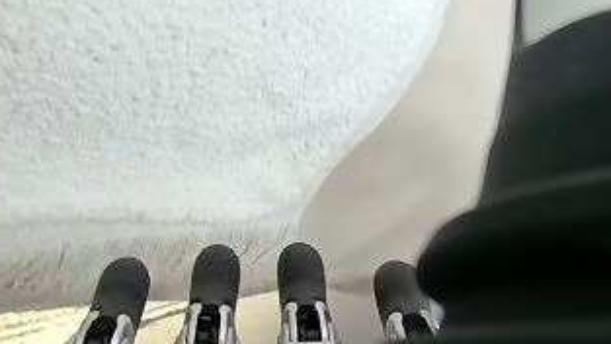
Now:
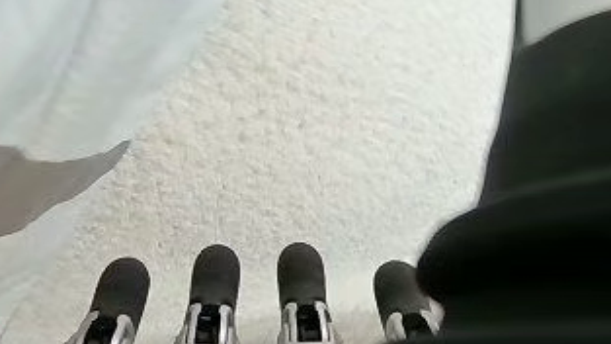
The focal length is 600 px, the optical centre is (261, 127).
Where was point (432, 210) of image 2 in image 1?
[236, 56]
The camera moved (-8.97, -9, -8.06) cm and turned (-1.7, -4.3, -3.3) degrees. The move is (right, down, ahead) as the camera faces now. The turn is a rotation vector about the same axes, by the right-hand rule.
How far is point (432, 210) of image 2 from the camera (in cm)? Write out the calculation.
Same point in image 1: (236, 56)
Lens distortion: small
Without the rotation = (236, 56) rotated by (1.7, 4.3, 3.3) degrees = (286, 38)
Shift in y = 38 - 210 = -172 px
Pixels from centre = 38 - 127 = -89 px
Depth = (focal length * move down - pixels from centre * move ahead) / shift = (600 * (-9) - (-89) * (-8.06)) / (-172) = (-5400 - 717.34) / (-172) = -6117.34 / (-172) = 35.6 cm
